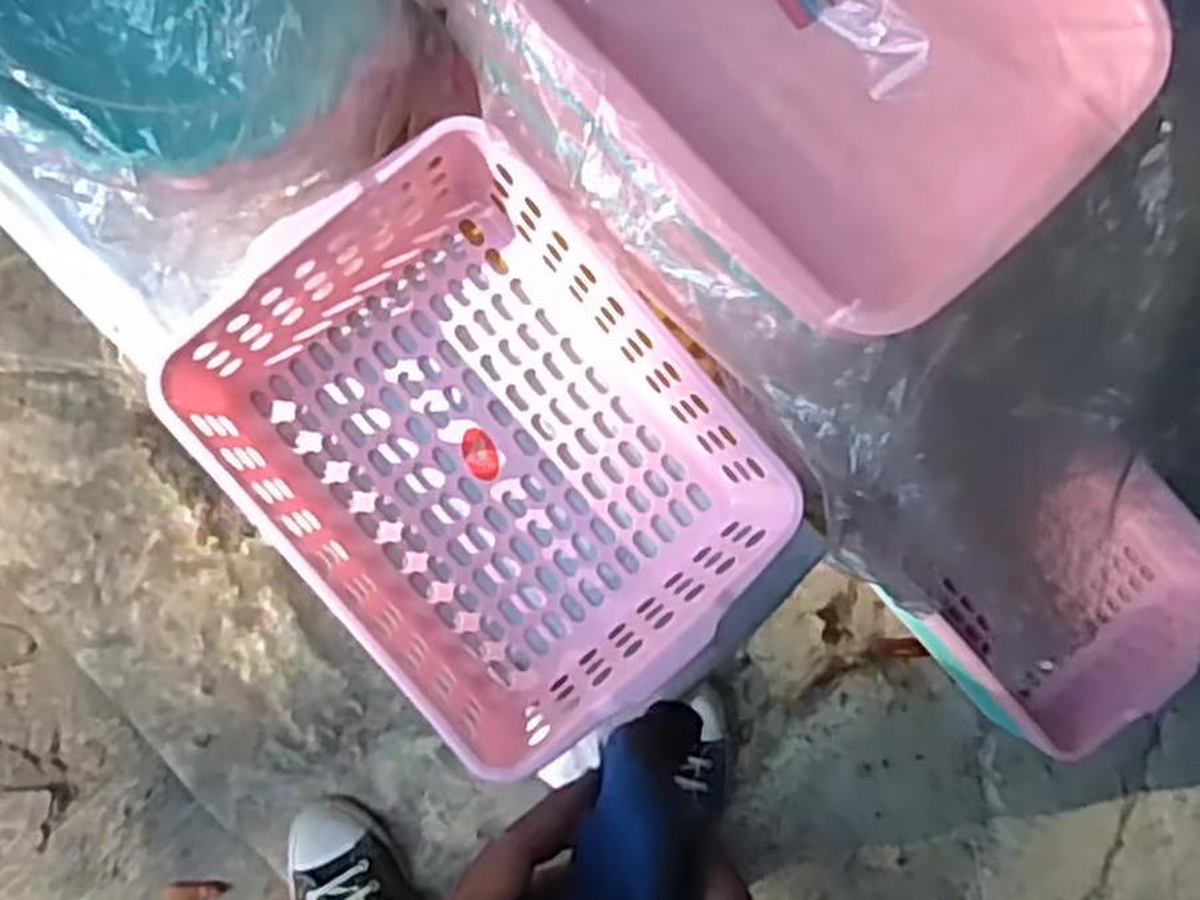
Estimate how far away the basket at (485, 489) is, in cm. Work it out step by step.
Endpoints: (283, 223), (687, 687)
True size ≈ 35.4 cm
Size in the image = √((687 - 283)² + (687 - 223)²) = 615 px
Focal length ≈ 1050 px
Distance = focal length × true size / size in the image = 1050 × 35.4 / 615 = 60.4 cm
